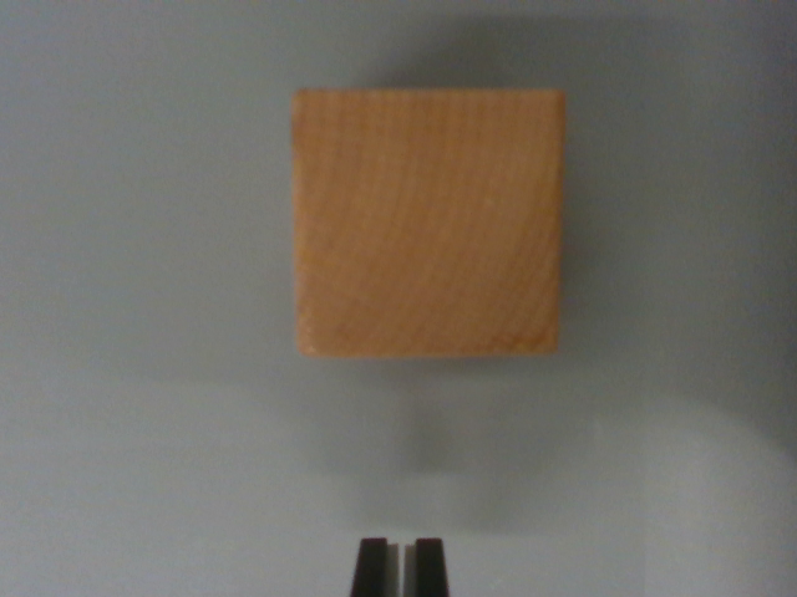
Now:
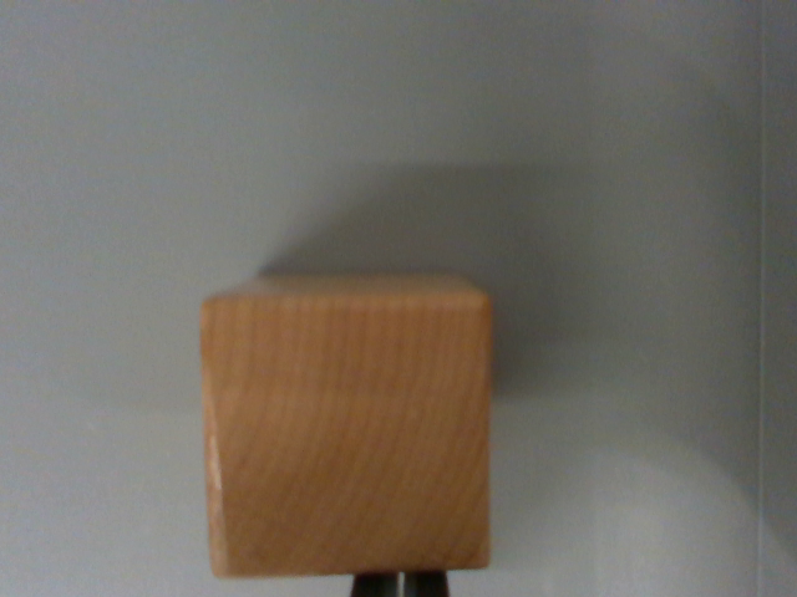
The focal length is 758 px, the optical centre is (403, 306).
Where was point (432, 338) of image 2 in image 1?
[509, 129]
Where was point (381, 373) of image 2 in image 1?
[460, 162]
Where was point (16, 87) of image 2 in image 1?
out of view
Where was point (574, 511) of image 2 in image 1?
[623, 355]
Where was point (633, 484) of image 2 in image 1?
[680, 329]
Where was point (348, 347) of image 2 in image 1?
[429, 136]
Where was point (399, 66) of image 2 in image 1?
out of view
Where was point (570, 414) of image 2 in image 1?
[621, 260]
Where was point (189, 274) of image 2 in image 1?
[260, 119]
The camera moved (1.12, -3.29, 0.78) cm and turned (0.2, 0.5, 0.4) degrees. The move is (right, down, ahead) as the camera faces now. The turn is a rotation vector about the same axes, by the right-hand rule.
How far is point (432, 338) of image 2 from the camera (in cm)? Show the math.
Match in image 1: (509, 129)
Lens distortion: small
Without the rotation = (509, 129) rotated by (-0.2, -0.5, -0.4) degrees = (501, 131)
Parallax in y = 131 - 338 = -207 px
Pixels from centre = 131 - 306 = -175 px
Depth = (focal length · move down - pixels from centre · move ahead) / parallax = (758 · (-3.29) - (-175) · 0.78) / (-207) = (-2493.82 - (-136.5)) / (-207) = -2357.32 / (-207) = 11.4 cm
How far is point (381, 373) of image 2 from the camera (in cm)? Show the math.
Match in image 1: (460, 162)
Lens distortion: small
Without the rotation = (460, 162) rotated by (-0.2, -0.5, -0.4) degrees = (452, 164)
Parallax in y = 164 - 373 = -209 px
Pixels from centre = 164 - 306 = -142 px
Depth = (focal length · move down - pixels from centre · move ahead) / parallax = (758 · (-3.29) - (-142) · 0.78) / (-209) = (-2493.82 - (-110.76)) / (-209) = -2383.06 / (-209) = 11.4 cm
